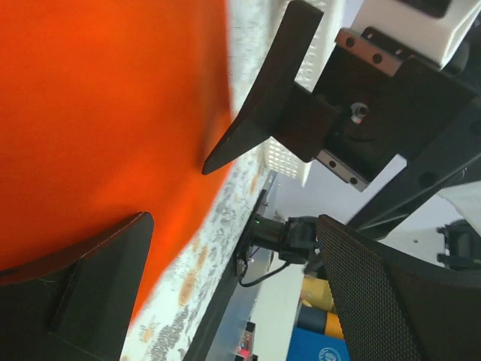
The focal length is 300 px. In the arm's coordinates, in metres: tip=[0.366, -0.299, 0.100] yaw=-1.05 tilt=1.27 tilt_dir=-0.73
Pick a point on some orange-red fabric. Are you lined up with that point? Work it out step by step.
Orange-red fabric: pixel (114, 94)
Spot straight below the gripper: (134, 197)
Gap right in the image ≈ 0.001 m
Gap up in the image ≈ 0.057 m
Image right, in the arm's axes = (cos(yaw), sin(yaw)) = (cos(-1.05), sin(-1.05)) = (0.498, -0.867)
Image up, in the arm's axes = (-sin(yaw), cos(yaw)) = (0.867, 0.498)
Move = gap right * image right + gap up * image up = 0.001 * (0.498, -0.867) + 0.057 * (0.867, 0.498) = (0.050, 0.028) m
Target = tip + move = (0.366, -0.299) + (0.050, 0.028) = (0.416, -0.271) m
Distance to move = sqrt(0.050^2 + 0.028^2) = 0.057 m
Lined up (within 0.02 m)? 0.057 >= 0.02, so no
